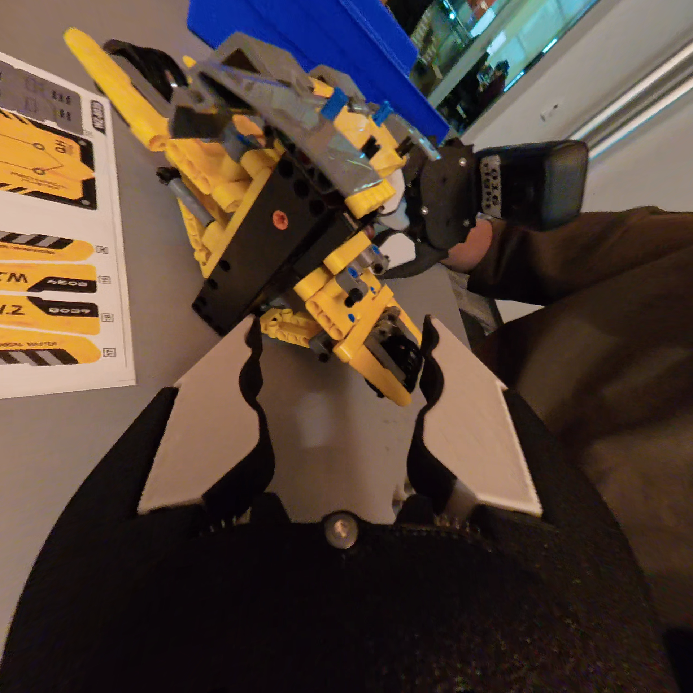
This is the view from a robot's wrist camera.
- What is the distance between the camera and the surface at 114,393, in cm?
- I'd say 12.9 centimeters.
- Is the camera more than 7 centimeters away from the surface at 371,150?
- Yes.
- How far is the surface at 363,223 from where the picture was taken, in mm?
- The depth is 114 millimeters.
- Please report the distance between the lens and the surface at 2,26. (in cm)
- The surface at 2,26 sits about 16.2 centimeters away.
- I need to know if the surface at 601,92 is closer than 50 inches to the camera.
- No.
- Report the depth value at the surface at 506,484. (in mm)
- Roughly 64 millimeters from the viewpoint.
